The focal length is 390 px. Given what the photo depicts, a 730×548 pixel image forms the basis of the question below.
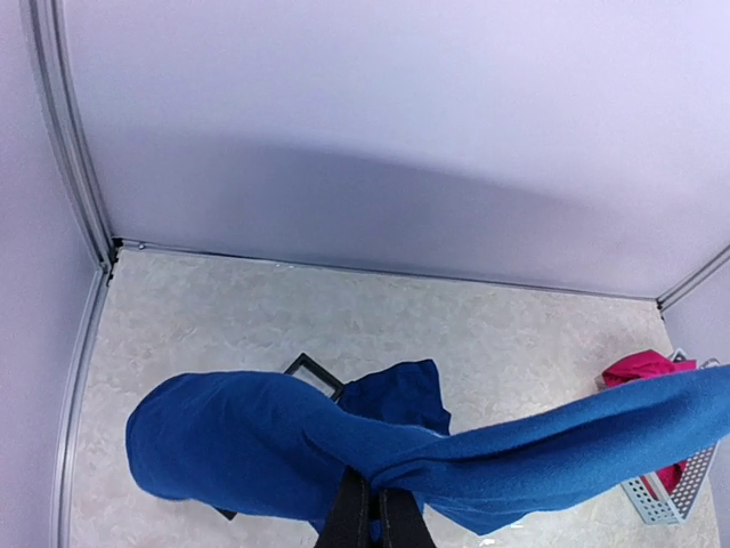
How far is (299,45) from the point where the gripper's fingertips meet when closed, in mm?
359

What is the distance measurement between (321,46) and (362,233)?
10.97 inches

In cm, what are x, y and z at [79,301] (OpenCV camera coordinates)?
(-40.6, 4.6, 46.9)

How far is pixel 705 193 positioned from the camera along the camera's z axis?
0.509m

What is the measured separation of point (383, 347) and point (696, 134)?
56.1 centimetres

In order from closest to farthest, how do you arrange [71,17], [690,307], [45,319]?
[71,17] < [45,319] < [690,307]

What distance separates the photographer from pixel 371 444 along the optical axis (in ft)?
0.290

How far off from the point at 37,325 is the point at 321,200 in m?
0.387

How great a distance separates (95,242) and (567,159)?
0.664 m

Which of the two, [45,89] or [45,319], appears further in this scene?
[45,319]

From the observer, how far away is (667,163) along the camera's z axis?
1.507 feet

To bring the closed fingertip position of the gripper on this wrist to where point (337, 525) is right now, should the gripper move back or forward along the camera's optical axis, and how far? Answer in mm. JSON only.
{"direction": "back", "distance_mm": 26}

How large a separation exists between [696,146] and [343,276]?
1.917ft

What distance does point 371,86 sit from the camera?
37.3cm

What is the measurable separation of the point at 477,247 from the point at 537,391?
0.812 ft

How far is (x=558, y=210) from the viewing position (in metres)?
0.538

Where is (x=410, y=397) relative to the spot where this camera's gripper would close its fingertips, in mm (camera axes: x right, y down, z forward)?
(59, 111, 396)

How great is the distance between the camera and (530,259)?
2.087 feet

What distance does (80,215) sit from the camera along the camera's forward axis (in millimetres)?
435

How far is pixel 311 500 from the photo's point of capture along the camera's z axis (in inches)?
4.00

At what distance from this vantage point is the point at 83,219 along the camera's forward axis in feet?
1.463

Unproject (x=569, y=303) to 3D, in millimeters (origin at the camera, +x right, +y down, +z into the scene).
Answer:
(397, 65, 695)

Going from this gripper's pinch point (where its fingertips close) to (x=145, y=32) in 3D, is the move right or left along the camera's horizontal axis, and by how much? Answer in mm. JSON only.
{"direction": "left", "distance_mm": 207}

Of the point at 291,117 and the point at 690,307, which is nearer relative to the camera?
the point at 291,117

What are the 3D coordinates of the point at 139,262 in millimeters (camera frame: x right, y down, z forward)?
(-323, -11, 513)

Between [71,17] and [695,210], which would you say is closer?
[71,17]

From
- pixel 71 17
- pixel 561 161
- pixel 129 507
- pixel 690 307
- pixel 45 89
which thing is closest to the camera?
pixel 71 17
